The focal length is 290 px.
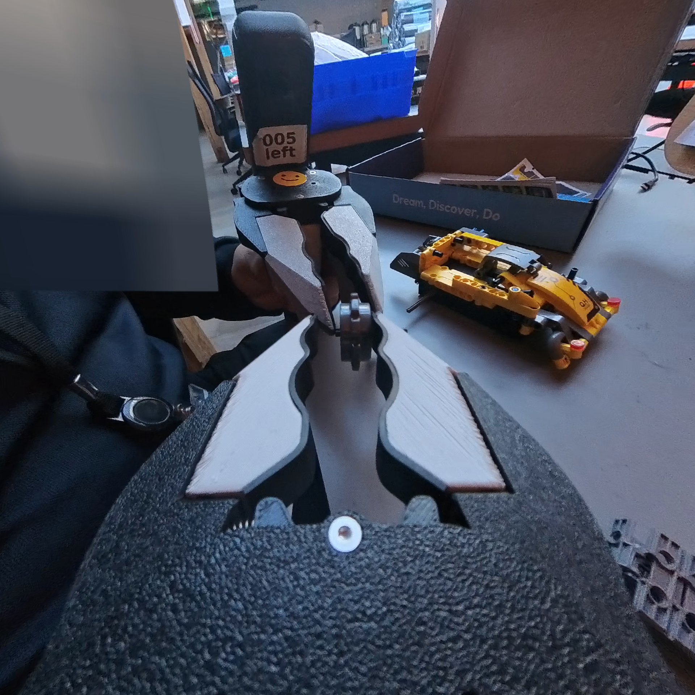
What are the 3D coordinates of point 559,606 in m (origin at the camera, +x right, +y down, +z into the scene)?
(0.032, 0.039, 0.043)

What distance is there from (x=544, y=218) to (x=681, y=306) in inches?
5.67

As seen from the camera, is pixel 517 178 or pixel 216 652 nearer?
pixel 216 652

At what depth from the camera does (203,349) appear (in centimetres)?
107.7

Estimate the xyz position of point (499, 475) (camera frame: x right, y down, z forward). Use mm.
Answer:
(34, 29, 66)

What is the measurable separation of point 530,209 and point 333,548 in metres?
0.386

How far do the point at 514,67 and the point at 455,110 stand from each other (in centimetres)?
9.5

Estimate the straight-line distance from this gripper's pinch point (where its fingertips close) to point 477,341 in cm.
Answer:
15.0

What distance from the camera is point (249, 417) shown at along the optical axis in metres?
0.080

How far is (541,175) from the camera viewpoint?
471 millimetres

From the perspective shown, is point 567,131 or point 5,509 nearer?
point 5,509

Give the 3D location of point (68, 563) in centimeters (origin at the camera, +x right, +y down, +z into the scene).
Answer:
(-14.8, 11.5, 15.5)

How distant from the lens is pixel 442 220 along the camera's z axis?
39.8cm

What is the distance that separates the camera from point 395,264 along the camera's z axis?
31.6cm

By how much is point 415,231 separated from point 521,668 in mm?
435

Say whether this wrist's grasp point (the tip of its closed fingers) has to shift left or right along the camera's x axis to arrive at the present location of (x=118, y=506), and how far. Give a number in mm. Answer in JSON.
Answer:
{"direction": "left", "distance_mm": 47}

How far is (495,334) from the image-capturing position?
0.255m

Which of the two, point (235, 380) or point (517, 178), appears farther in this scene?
point (517, 178)

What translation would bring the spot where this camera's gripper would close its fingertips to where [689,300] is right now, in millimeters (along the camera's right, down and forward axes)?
(298, -27, 101)

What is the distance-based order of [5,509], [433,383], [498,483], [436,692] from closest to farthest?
[436,692] < [498,483] < [433,383] < [5,509]

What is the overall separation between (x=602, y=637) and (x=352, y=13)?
257.67 inches

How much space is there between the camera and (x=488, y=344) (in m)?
0.248

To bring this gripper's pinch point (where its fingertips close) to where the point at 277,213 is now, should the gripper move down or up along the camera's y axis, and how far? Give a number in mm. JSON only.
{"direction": "up", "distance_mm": 82}

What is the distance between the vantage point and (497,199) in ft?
1.095

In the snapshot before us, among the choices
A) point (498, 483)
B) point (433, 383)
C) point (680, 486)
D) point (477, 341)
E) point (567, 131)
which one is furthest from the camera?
point (567, 131)

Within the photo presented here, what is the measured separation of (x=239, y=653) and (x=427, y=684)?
0.081 ft

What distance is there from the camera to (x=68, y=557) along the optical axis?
0.155 meters
